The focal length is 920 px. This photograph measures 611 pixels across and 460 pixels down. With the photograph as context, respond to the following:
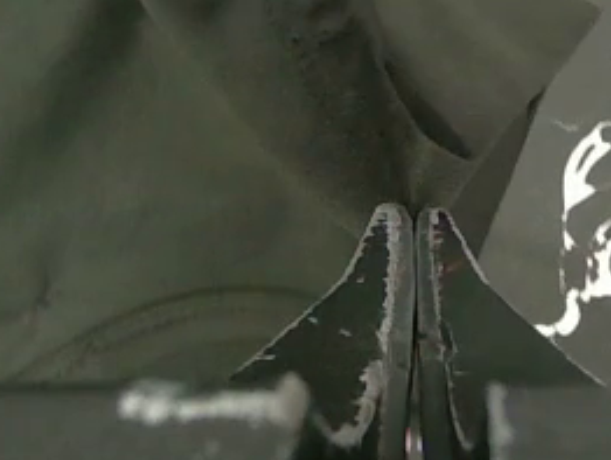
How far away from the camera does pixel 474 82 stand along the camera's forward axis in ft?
0.759

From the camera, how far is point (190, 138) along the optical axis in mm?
235

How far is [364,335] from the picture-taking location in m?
0.095

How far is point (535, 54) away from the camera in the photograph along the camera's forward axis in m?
0.237

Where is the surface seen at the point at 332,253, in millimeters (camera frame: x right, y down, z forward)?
(8, 6, 248)

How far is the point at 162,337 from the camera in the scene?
24.1 centimetres

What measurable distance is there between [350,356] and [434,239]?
0.041 m

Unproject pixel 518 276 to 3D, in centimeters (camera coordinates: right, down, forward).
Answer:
(6.3, 1.4, 27.0)

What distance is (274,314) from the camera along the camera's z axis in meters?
0.247

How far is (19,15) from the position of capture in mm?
223

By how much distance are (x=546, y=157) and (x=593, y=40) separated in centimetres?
3.9

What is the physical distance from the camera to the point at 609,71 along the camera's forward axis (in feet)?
0.881

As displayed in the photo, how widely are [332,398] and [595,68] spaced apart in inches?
8.51

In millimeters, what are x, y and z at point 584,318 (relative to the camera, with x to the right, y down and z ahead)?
(85, 27, 277)

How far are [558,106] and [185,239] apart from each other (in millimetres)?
116

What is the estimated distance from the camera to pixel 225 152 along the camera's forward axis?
23.7 centimetres

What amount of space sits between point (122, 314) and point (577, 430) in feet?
0.692

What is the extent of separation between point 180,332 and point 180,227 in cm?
2.7
